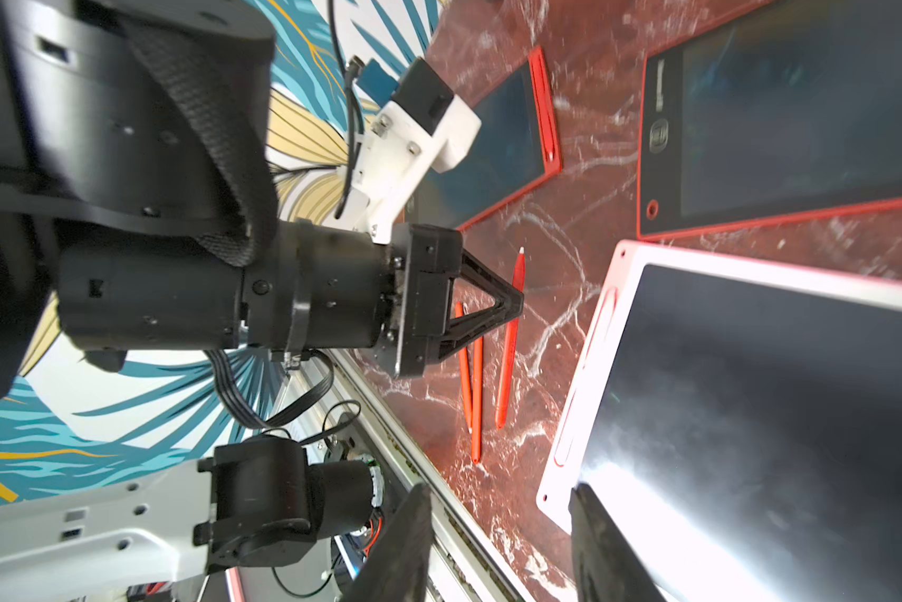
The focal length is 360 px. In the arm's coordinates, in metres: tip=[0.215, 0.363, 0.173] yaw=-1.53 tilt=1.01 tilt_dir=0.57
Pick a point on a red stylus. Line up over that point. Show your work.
Red stylus: pixel (518, 266)
Where the gripper would land: (667, 470)
Gap right in the image: about -0.087 m
Gap up in the image: about 0.139 m
Image right, in the arm's axes = (cos(yaw), sin(yaw)) = (cos(-1.53), sin(-1.53)) = (0.041, -0.999)
Image up, in the arm's axes = (-sin(yaw), cos(yaw)) = (0.999, 0.041)
Move = gap right * image right + gap up * image up = -0.087 * (0.041, -0.999) + 0.139 * (0.999, 0.041) = (0.135, 0.093) m
Target = tip + move = (0.215, 0.363) + (0.135, 0.093) = (0.350, 0.456) m
Length of the move = sqrt(0.135^2 + 0.093^2) = 0.164 m
Lined up to begin with (within 0.02 m)? 0.164 >= 0.02, so no
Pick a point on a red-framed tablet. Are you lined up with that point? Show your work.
Red-framed tablet: pixel (828, 106)
Where the gripper would land: (667, 470)
Gap right in the image: about 0.113 m
Gap up in the image: about 0.176 m
Image right, in the arm's axes = (cos(yaw), sin(yaw)) = (cos(-1.53), sin(-1.53)) = (0.041, -0.999)
Image up, in the arm's axes = (-sin(yaw), cos(yaw)) = (0.999, 0.041)
Move = gap right * image right + gap up * image up = 0.113 * (0.041, -0.999) + 0.176 * (0.999, 0.041) = (0.180, -0.106) m
Target = tip + move = (0.215, 0.363) + (0.180, -0.106) = (0.395, 0.257) m
Length of the move = sqrt(0.180^2 + (-0.106)^2) = 0.209 m
Lined up (within 0.02 m)? 0.209 >= 0.02, so no
